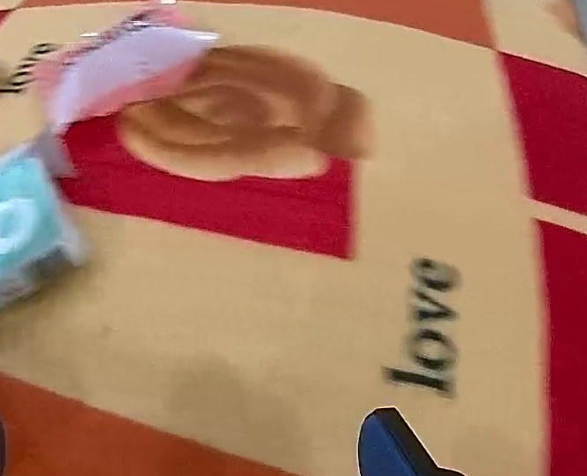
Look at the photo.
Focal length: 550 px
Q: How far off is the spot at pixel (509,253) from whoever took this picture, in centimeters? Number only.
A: 21.3
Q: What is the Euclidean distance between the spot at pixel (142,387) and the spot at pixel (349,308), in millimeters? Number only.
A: 77
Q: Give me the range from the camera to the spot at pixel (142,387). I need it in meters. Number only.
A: 0.172
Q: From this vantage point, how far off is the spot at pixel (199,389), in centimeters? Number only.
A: 17.4
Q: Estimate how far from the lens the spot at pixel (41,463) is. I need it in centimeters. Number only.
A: 15.3
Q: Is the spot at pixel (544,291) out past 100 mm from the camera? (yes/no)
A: Yes.
